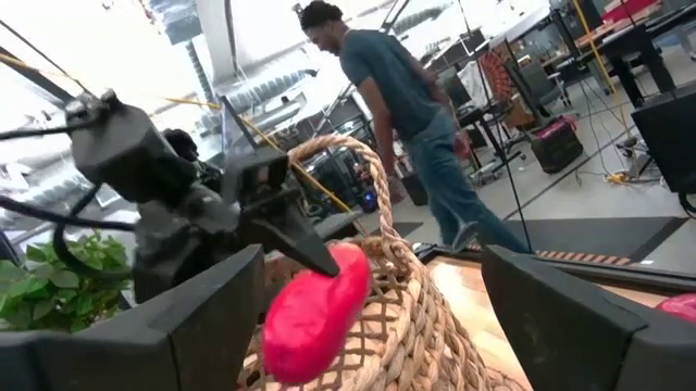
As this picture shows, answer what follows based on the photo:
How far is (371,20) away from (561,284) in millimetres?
5419

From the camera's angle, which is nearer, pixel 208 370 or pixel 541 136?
pixel 208 370

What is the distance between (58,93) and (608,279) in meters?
2.825

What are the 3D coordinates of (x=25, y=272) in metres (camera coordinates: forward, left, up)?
(0.512, 0.470, -0.111)

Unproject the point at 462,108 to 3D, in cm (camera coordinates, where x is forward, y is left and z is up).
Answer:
(473.7, -159.8, 120.6)

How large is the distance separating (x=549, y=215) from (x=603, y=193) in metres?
0.396

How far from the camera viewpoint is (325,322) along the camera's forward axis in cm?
23.9

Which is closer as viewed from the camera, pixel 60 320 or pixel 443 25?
pixel 60 320

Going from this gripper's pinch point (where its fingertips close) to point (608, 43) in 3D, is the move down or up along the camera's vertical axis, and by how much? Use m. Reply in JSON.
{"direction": "up", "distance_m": 1.133}

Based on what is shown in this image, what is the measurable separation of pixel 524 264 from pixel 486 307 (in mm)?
502

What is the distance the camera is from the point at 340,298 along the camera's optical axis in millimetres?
251

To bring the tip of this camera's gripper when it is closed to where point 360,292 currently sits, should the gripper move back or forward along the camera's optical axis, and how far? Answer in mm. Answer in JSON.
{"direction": "forward", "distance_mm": 153}

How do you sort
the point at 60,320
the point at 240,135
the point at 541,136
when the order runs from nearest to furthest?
1. the point at 60,320
2. the point at 240,135
3. the point at 541,136

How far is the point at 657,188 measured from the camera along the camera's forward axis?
230.0cm

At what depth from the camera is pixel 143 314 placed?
0.209 ft

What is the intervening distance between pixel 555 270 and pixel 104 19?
365.8cm

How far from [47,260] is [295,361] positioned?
51.5cm

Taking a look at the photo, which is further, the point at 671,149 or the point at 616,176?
the point at 616,176

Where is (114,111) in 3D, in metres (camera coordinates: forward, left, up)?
(0.294, 0.194, 0.073)

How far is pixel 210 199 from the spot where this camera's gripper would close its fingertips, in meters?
0.246

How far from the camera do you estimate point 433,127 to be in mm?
1834

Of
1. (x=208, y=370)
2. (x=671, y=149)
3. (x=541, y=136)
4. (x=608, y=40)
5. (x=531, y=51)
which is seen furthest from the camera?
(x=531, y=51)

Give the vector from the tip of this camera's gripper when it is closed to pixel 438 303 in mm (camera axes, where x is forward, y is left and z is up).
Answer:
(124, -52, -53)

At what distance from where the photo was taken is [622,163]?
2.920 m

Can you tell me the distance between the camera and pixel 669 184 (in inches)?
80.37

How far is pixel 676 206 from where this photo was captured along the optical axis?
2.002 m

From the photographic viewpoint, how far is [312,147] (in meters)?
0.346
